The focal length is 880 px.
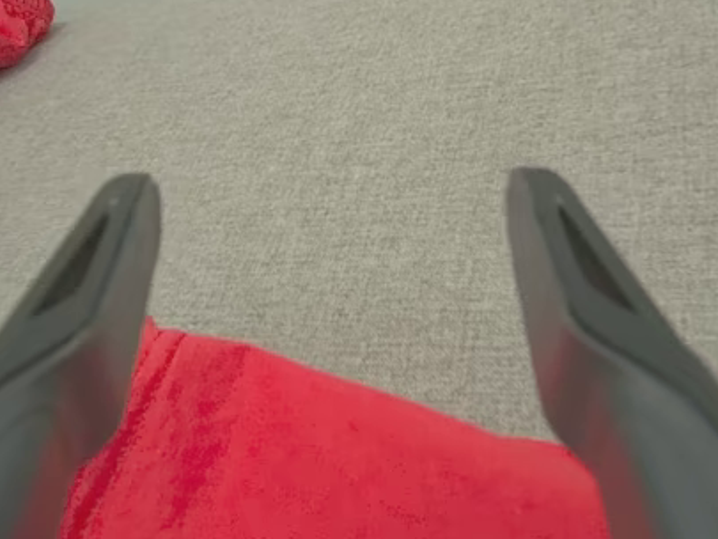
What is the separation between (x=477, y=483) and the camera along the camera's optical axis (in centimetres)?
15.9

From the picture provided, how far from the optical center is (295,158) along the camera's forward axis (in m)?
0.300

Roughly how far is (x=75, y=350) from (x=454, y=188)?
19.1 cm

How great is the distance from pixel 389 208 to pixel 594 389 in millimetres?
183

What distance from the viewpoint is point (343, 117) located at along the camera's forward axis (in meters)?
0.306

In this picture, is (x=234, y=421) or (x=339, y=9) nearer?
(x=234, y=421)

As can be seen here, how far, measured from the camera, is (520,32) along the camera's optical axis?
12.02 inches

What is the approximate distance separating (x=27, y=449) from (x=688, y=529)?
53 mm

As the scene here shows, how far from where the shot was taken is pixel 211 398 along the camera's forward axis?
19.1 cm

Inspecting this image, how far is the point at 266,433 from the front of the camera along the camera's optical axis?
184 millimetres

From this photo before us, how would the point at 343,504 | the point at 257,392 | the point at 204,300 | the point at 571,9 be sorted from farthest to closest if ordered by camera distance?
1. the point at 571,9
2. the point at 204,300
3. the point at 257,392
4. the point at 343,504

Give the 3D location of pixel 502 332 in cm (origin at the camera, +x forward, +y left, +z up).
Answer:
(22.4, -3.5, -1.5)

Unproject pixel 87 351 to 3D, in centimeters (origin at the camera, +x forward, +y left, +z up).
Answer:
(8.4, 2.6, -0.8)

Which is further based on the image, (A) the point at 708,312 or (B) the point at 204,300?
(B) the point at 204,300

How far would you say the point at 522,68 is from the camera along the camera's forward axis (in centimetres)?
29.0

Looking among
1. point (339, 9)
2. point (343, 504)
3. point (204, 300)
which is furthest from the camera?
point (339, 9)

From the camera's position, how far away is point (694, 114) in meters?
0.249

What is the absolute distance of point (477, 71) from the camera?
0.297 m

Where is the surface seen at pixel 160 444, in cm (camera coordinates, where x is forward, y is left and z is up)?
(18.6, 4.1, -3.6)

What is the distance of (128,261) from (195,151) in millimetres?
237

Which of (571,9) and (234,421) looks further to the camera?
(571,9)

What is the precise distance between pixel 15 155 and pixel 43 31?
127 millimetres

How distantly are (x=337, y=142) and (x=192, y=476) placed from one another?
14.3cm
